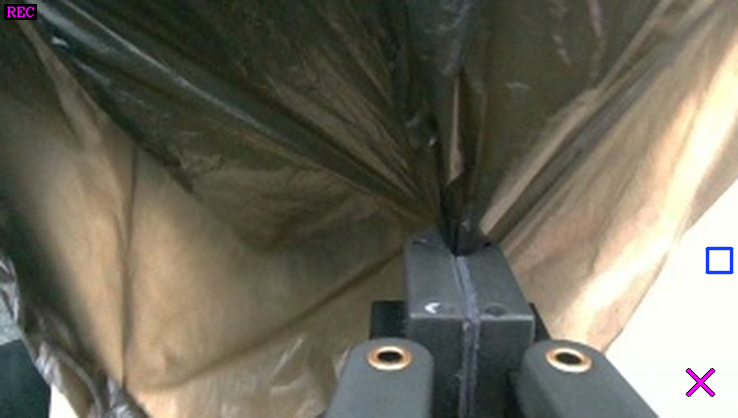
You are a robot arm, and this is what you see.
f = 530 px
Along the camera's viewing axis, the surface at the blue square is 25.6 centimetres out.
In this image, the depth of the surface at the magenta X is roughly 21.2 centimetres.
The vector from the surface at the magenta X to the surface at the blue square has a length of 7.4 centimetres.
